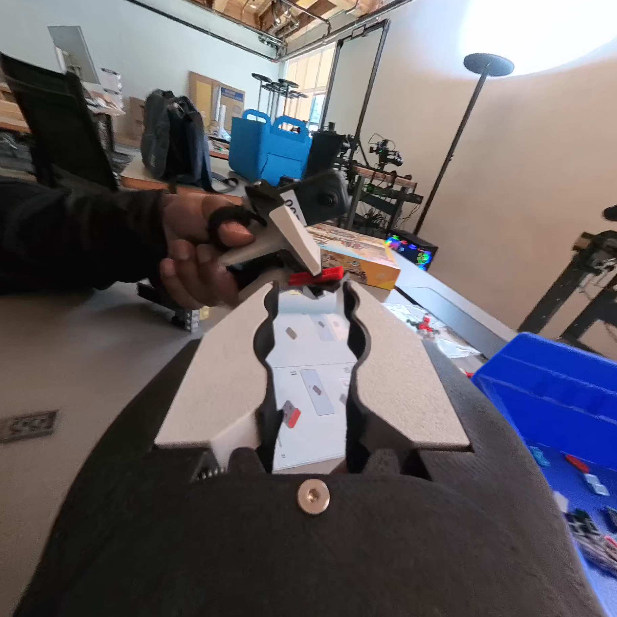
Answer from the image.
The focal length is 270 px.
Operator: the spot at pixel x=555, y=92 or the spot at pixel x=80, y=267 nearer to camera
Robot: The spot at pixel x=80, y=267.
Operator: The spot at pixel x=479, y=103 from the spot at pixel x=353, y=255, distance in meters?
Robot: 3.2 m.
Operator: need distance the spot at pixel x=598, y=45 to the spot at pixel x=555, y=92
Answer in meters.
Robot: 0.3 m.
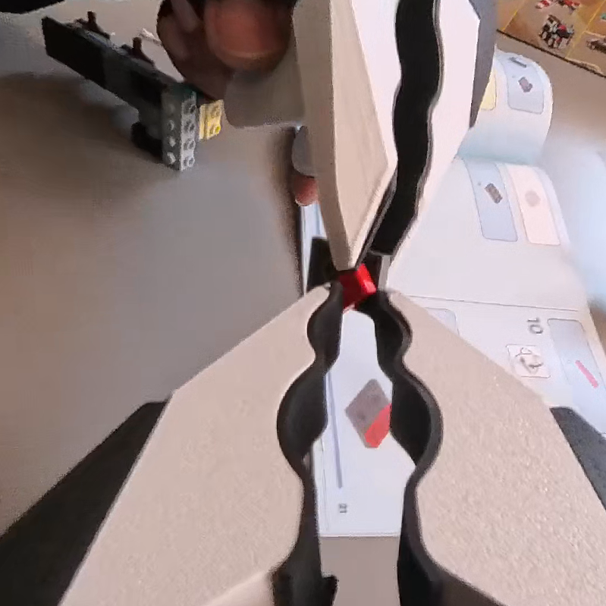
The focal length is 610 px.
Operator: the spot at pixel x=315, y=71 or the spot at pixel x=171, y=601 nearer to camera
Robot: The spot at pixel x=171, y=601.
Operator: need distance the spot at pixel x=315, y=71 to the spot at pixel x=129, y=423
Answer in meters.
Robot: 0.1 m.
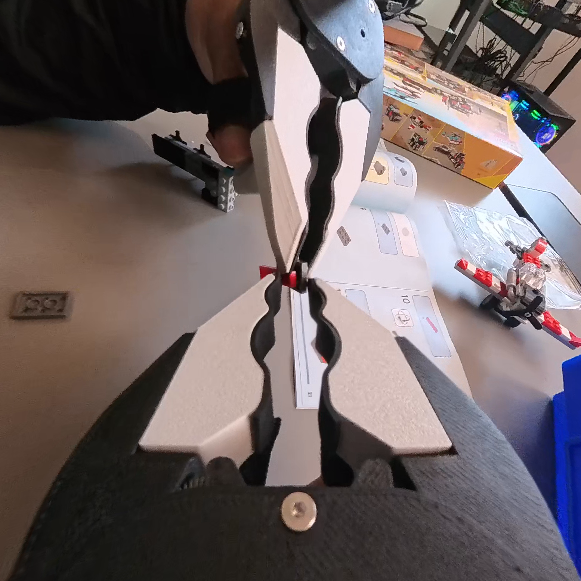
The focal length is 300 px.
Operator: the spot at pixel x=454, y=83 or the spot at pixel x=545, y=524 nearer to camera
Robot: The spot at pixel x=545, y=524.
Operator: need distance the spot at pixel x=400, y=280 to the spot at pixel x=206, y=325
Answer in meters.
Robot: 0.2 m.
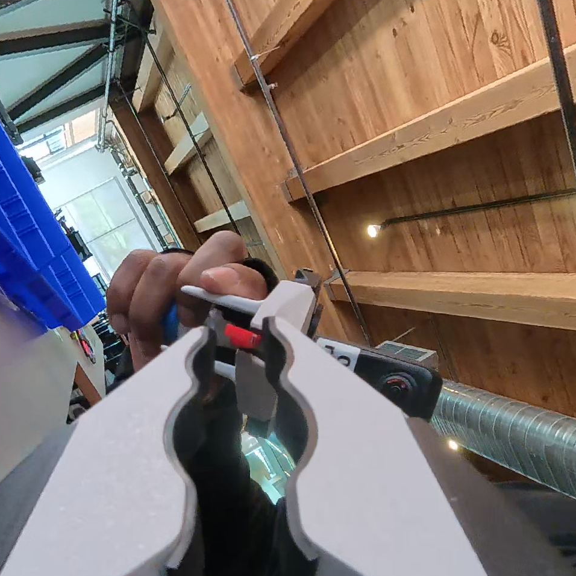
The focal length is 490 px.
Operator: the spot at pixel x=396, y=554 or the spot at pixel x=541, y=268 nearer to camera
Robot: The spot at pixel x=396, y=554.
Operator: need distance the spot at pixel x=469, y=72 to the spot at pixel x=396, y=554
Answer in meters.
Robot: 3.7 m.
